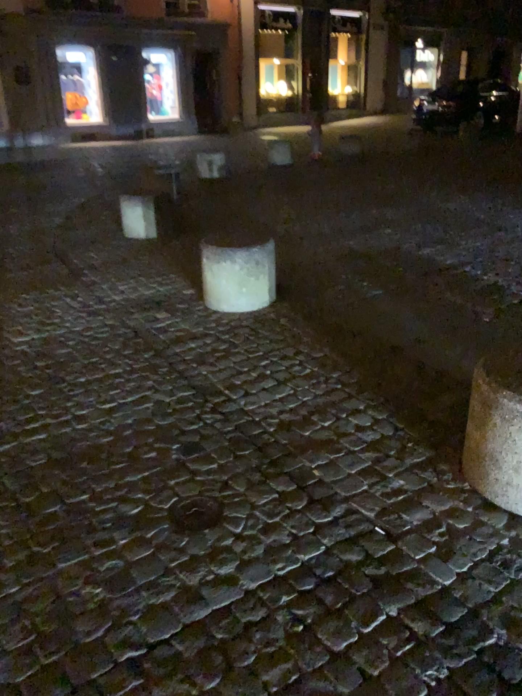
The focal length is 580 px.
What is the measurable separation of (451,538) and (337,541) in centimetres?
36

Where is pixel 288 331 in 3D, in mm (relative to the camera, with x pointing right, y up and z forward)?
(166, 51, 3379)

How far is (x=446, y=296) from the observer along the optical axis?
149 inches

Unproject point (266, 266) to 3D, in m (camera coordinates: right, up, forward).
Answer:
(0.04, 0.48, 3.75)

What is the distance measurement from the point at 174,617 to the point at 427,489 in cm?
98

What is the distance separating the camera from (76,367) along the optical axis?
3012 millimetres

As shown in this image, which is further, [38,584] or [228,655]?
[38,584]

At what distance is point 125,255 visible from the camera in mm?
4918

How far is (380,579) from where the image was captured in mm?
1698

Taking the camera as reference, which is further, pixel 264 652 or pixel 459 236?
pixel 459 236

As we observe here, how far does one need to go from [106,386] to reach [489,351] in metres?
1.75

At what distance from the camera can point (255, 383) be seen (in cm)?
282

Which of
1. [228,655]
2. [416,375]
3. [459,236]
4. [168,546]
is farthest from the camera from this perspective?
[459,236]

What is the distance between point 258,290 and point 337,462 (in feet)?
5.63

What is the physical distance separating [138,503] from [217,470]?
33cm

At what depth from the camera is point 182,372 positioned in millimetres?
2943

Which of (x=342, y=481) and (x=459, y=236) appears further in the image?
(x=459, y=236)

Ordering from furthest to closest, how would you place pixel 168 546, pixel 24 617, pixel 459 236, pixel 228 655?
pixel 459 236, pixel 168 546, pixel 24 617, pixel 228 655

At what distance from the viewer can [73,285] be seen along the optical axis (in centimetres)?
423

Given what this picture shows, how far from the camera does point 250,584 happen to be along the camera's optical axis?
167 centimetres

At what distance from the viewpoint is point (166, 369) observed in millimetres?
2975

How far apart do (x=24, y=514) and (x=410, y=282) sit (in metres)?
2.97

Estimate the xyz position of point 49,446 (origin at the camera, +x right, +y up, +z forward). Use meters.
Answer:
(-0.85, -0.43, 2.33)
